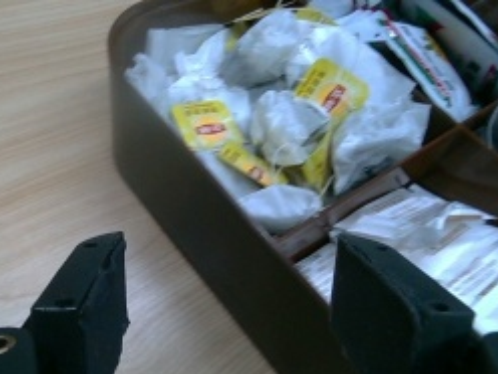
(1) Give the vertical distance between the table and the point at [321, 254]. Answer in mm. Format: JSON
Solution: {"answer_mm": 21}
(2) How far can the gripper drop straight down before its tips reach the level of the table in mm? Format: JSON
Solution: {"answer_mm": 78}
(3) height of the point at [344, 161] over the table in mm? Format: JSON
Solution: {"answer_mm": 46}
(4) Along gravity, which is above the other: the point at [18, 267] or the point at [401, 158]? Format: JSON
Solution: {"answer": "point at [401, 158]"}
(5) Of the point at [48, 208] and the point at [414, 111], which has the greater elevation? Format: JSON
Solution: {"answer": "point at [414, 111]"}
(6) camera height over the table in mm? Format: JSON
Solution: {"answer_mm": 177}
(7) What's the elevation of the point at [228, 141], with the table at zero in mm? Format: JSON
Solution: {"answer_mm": 34}
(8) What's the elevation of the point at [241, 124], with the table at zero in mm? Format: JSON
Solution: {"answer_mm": 33}
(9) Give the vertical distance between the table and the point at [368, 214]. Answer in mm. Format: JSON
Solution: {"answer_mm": 28}
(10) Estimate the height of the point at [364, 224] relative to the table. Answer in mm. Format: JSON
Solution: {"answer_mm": 29}
